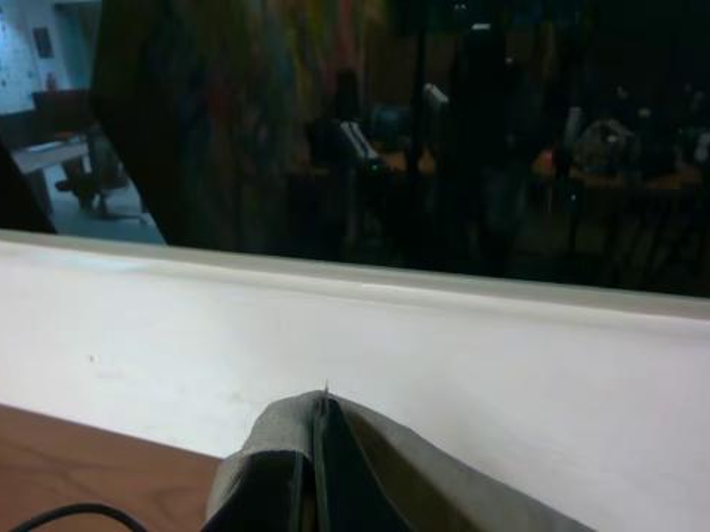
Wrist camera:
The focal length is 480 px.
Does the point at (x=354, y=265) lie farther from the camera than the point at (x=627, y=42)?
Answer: Yes.
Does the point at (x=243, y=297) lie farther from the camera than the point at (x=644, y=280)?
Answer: Yes.
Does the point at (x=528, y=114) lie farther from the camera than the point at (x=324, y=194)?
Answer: No.
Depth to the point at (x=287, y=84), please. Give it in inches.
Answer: Roughly 22.8 inches.
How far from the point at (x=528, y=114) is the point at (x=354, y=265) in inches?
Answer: Roughly 11.0 inches.
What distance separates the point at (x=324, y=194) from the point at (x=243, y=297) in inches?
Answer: Roughly 7.5 inches.
